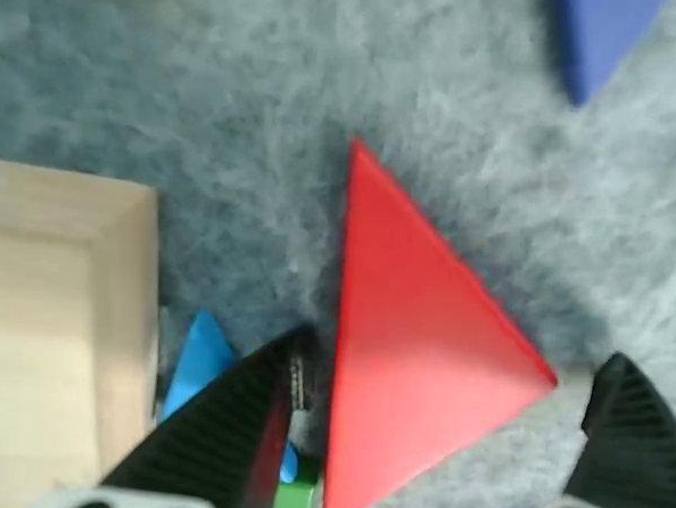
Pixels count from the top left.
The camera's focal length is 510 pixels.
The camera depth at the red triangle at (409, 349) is 10.5cm.
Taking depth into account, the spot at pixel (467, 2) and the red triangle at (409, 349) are 6.5cm apart.
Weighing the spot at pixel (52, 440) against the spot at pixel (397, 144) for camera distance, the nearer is the spot at pixel (397, 144).
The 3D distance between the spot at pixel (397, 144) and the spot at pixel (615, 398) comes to 6.1cm.
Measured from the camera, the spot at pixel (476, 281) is 10.1cm away.
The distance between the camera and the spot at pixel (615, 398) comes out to 9.3cm.
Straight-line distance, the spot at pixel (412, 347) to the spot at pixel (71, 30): 8.6cm.
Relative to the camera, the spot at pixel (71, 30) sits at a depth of 9.0cm.
